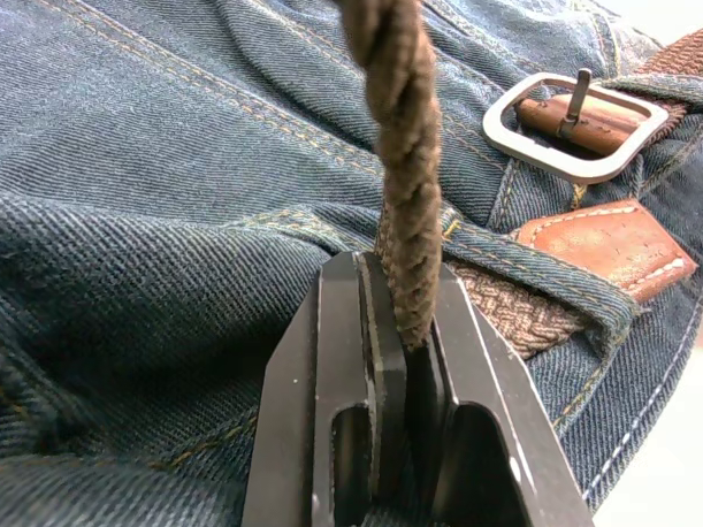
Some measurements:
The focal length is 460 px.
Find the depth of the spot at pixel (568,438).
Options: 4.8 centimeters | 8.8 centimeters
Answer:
8.8 centimeters
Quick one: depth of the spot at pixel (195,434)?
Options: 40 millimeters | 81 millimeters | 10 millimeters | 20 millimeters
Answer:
81 millimeters
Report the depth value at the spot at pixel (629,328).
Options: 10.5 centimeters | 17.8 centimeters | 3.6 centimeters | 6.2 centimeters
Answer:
10.5 centimeters
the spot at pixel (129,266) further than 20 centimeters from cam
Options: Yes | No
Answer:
No
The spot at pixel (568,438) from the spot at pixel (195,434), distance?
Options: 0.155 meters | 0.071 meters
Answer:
0.071 meters
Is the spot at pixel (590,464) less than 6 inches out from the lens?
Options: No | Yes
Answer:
Yes
